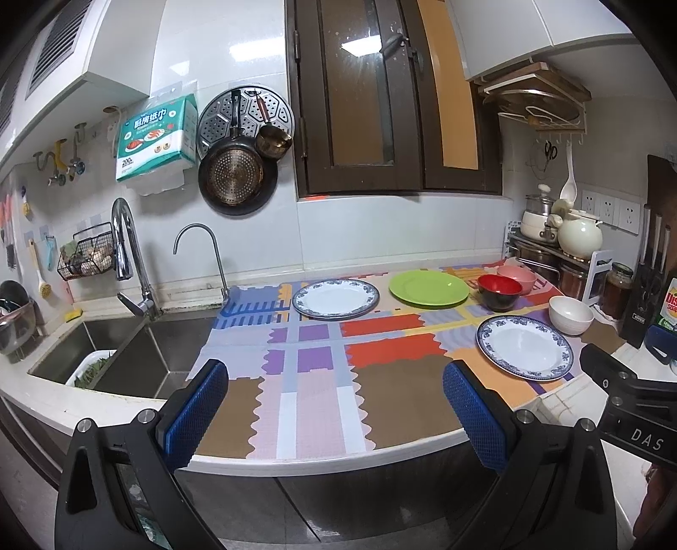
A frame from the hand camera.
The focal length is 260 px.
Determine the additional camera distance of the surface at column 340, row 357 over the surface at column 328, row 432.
15.1 centimetres
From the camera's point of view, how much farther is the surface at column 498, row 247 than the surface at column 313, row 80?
22.5 centimetres
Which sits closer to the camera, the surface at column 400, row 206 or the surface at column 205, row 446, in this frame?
The surface at column 205, row 446
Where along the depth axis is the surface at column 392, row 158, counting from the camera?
67.5 centimetres
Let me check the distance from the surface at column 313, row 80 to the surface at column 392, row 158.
35.5 centimetres
